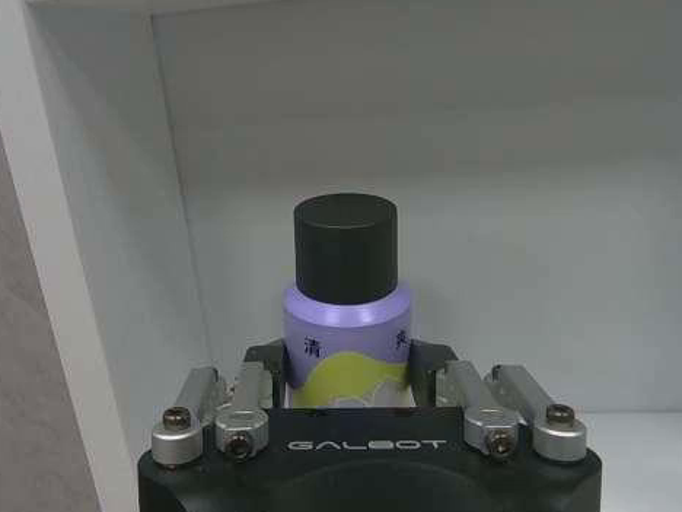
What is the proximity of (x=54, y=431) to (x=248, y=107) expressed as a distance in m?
0.229

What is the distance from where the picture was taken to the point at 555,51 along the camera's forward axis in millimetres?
237

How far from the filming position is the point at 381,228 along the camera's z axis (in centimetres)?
20.0

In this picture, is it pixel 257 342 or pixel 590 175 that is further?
pixel 257 342

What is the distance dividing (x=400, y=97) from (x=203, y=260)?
12.3 cm

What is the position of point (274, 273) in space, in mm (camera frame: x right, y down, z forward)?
(-33, 8, 284)

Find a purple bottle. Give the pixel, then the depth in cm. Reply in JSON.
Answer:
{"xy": [349, 307], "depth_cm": 20.3}

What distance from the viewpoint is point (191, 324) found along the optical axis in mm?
273

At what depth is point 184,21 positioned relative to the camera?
243 mm

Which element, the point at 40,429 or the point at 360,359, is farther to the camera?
the point at 40,429

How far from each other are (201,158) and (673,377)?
0.247 metres

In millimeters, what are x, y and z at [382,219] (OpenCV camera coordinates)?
(15, -13, 201)

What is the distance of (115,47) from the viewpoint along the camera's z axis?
208 mm

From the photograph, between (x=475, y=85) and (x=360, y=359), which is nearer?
(x=360, y=359)

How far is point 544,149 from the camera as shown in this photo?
0.252 m

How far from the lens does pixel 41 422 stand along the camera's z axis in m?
0.337

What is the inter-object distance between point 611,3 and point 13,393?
1.203 ft

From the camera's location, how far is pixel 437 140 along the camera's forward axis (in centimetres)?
25.5
